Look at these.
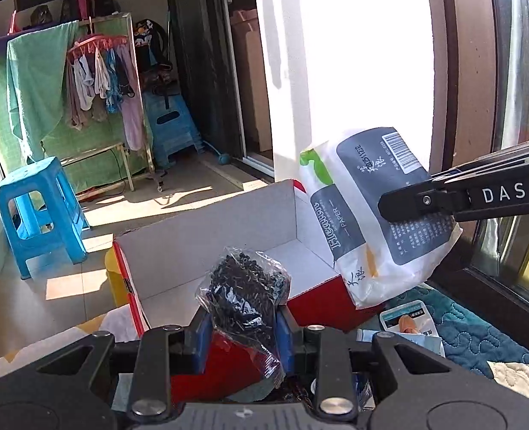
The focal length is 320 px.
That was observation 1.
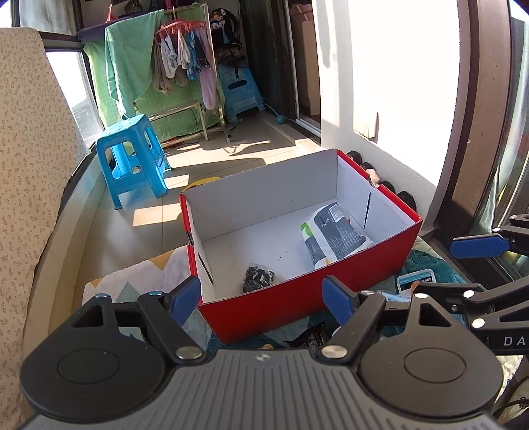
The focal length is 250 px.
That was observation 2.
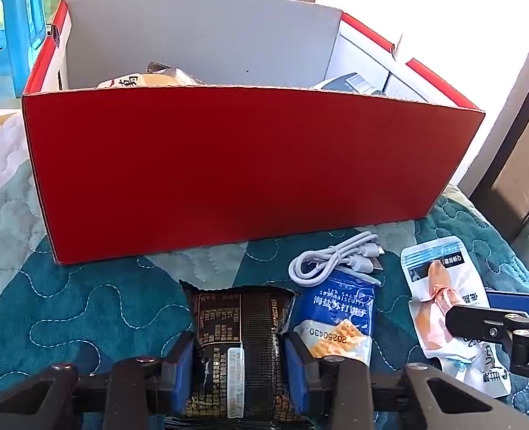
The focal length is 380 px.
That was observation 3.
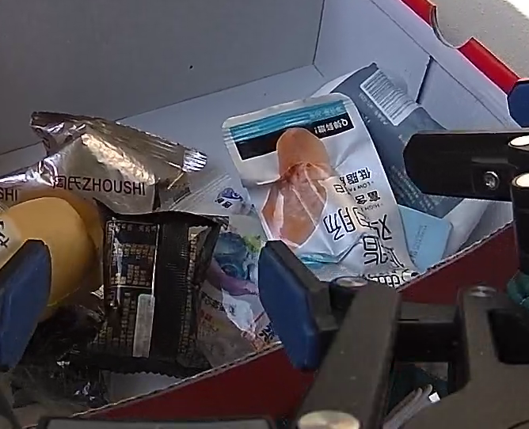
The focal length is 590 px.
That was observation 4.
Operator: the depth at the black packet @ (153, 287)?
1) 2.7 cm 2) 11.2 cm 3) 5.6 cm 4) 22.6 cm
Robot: 4) 22.6 cm
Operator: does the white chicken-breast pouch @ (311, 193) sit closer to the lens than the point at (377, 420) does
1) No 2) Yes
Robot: 1) No
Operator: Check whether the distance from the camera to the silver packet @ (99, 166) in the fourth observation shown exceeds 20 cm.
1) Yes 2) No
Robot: 1) Yes
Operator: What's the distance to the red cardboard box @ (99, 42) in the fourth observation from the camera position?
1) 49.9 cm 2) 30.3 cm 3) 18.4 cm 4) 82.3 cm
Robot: 2) 30.3 cm
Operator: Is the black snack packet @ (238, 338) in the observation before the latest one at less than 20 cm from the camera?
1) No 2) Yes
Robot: 2) Yes
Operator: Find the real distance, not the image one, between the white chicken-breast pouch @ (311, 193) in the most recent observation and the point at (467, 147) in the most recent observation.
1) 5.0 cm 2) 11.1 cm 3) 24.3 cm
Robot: 2) 11.1 cm
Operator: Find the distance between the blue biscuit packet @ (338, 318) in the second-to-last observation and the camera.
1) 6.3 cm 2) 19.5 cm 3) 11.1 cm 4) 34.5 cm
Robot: 2) 19.5 cm
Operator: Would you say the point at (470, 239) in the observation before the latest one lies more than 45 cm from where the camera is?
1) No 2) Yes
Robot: 1) No
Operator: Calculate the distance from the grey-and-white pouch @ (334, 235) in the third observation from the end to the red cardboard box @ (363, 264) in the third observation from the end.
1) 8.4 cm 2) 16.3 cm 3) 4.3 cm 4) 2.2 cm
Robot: 1) 8.4 cm
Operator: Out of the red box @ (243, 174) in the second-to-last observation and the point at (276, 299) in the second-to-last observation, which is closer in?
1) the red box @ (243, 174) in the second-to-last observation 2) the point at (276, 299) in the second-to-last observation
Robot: 2) the point at (276, 299) in the second-to-last observation
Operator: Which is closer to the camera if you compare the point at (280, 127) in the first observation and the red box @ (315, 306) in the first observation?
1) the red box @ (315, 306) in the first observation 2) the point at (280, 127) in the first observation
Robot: 1) the red box @ (315, 306) in the first observation
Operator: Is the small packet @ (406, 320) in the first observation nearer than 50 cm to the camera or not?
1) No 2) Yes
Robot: 2) Yes
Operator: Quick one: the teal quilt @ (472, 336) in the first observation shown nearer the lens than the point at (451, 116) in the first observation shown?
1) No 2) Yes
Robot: 2) Yes
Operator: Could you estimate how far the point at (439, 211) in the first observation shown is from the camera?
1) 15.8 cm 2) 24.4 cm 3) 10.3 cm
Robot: 1) 15.8 cm
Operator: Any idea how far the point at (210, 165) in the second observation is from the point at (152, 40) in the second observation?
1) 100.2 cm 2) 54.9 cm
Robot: 1) 100.2 cm
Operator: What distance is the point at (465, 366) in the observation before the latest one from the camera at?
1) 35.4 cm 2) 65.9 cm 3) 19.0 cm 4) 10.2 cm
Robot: 3) 19.0 cm
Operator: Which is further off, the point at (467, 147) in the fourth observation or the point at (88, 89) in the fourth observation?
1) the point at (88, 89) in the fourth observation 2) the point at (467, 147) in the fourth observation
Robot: 1) the point at (88, 89) in the fourth observation
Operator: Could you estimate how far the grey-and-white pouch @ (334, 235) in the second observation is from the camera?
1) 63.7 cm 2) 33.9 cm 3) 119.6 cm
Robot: 2) 33.9 cm
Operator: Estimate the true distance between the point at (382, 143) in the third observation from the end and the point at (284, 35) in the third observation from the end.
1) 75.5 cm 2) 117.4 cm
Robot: 2) 117.4 cm
